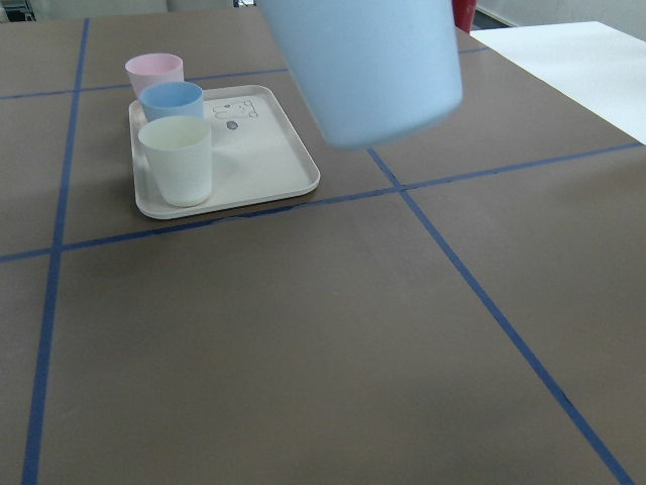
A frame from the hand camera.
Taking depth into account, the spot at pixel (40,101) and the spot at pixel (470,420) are 771 mm apart.
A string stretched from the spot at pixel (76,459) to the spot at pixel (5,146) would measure 497 mm.
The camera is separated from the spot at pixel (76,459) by 331 mm.
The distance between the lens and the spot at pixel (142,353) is 398 mm.
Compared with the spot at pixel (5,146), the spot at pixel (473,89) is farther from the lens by 177 mm.
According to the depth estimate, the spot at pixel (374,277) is 472 mm from the camera.
